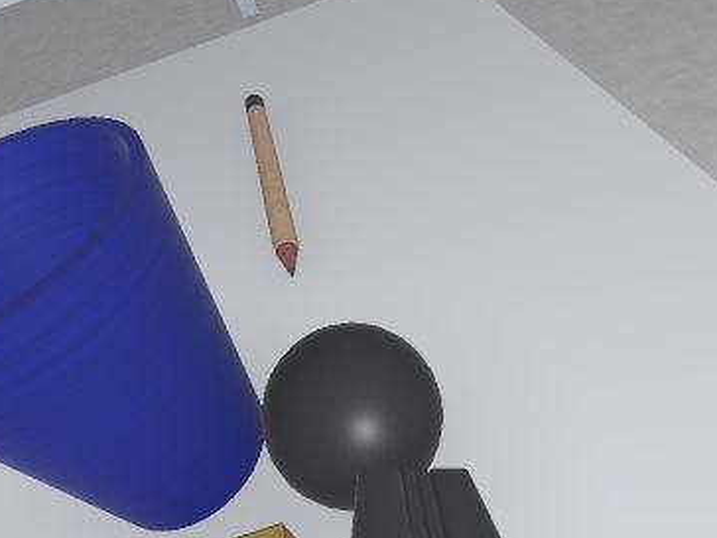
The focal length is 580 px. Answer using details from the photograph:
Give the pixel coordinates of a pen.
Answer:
(272,186)

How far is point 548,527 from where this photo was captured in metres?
0.132

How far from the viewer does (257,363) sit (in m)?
0.186

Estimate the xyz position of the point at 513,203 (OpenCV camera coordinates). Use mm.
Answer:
(54, -23, 206)

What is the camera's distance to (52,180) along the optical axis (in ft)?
0.455

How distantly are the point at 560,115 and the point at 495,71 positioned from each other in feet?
0.162

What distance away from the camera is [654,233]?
18.1cm

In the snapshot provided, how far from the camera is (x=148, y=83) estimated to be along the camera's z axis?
1.204ft

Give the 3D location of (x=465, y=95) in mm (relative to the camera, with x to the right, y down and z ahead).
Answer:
(48, -78, 262)

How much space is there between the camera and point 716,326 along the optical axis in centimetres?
15.5

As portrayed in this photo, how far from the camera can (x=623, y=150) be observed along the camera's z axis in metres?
0.211

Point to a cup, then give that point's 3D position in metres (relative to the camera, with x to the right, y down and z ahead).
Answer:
[65,355], at (-0.049, 0.014, 0.097)

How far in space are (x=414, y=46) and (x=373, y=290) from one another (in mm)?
171

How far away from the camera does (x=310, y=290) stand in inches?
7.96

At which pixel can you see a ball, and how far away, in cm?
(349, 410), 11.9 cm
